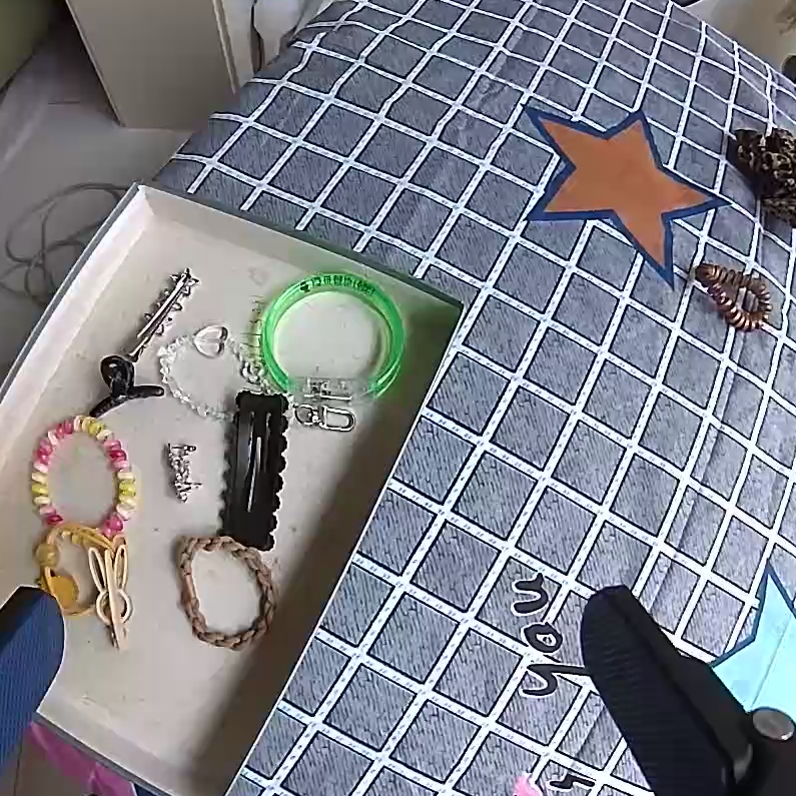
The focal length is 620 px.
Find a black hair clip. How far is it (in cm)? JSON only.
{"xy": [255, 455], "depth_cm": 32.2}
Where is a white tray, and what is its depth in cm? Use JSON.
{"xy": [172, 708], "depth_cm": 29.5}
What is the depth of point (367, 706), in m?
0.294
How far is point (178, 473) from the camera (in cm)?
32.5
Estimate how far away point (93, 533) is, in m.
0.311
